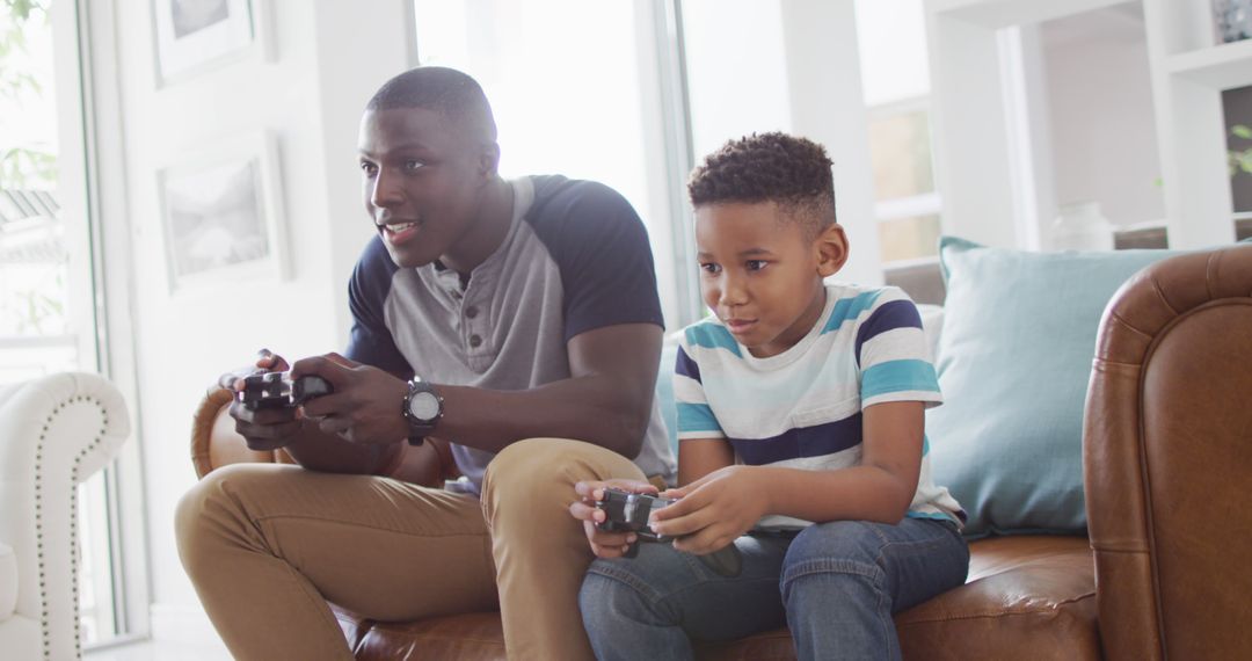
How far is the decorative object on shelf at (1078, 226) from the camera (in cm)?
260.9
